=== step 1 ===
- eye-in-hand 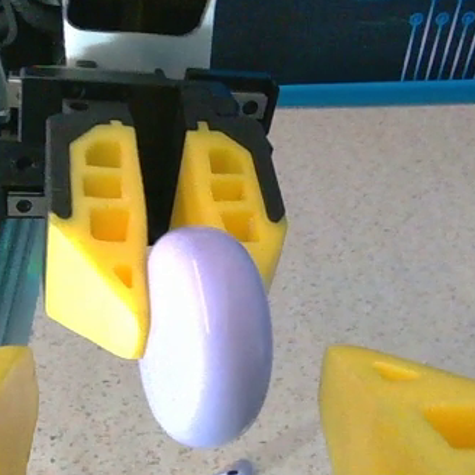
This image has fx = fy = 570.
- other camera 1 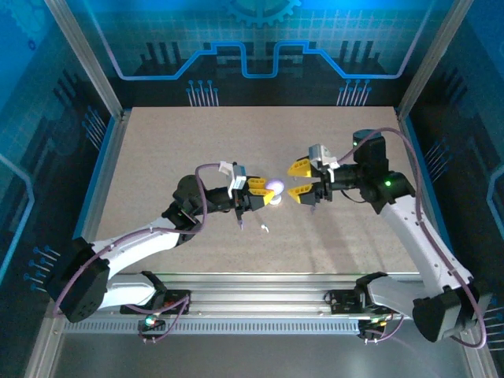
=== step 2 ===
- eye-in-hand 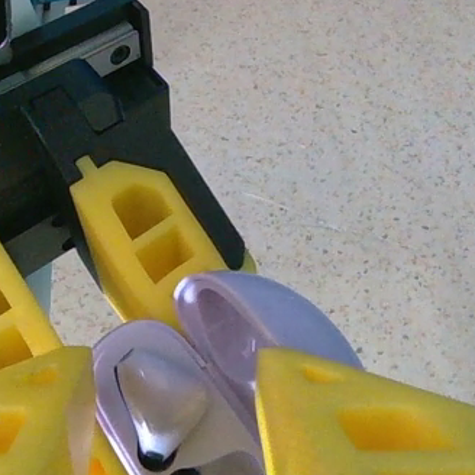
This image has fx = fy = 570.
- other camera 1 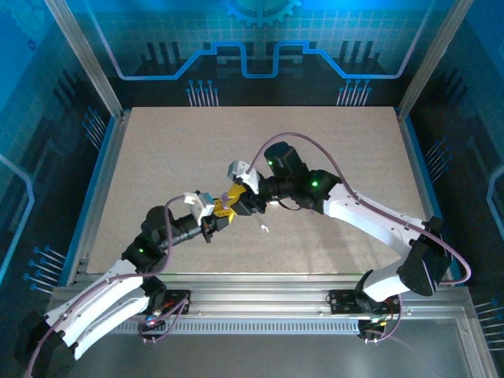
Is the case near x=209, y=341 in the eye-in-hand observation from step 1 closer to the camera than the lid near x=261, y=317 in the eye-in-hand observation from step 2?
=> no
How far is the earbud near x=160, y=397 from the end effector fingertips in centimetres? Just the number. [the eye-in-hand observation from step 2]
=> 0.5
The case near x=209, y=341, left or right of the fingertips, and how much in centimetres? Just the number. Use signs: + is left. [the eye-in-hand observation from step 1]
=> -0.6
